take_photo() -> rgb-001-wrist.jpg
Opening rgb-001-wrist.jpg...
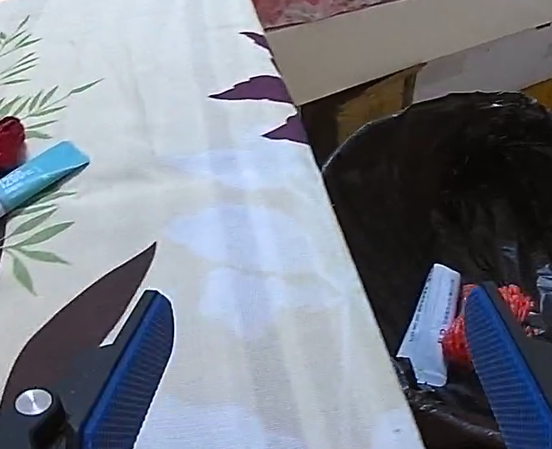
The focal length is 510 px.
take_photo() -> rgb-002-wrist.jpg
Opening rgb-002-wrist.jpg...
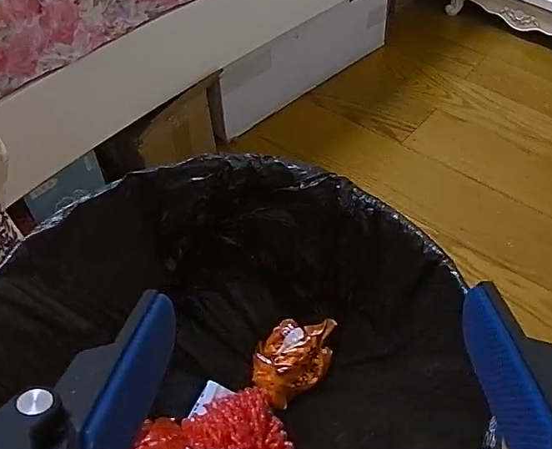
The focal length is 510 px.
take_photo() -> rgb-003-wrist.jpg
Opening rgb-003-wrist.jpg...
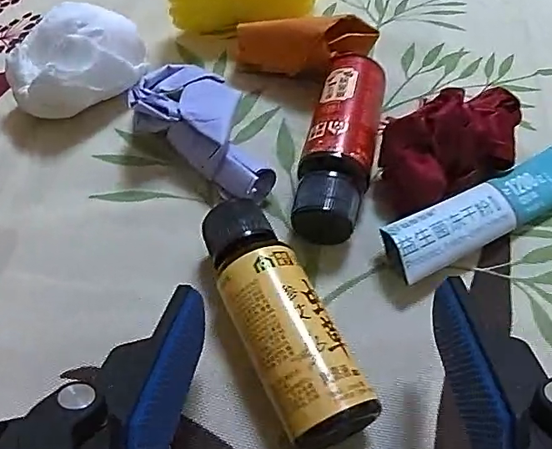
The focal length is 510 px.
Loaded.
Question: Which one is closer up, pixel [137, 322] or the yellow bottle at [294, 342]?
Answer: The yellow bottle at [294, 342].

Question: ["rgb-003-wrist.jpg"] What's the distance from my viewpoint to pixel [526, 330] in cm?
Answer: 13.8 cm.

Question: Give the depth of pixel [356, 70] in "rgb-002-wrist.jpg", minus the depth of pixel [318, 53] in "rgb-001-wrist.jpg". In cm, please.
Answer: 51.7 cm.

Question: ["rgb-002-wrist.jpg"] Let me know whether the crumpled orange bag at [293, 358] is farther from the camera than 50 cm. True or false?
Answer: False.

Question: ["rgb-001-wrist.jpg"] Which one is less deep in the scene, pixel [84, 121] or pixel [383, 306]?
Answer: Pixel [84, 121].

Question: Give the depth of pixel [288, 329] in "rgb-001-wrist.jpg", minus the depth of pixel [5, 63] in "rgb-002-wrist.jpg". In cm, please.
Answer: -42.8 cm.

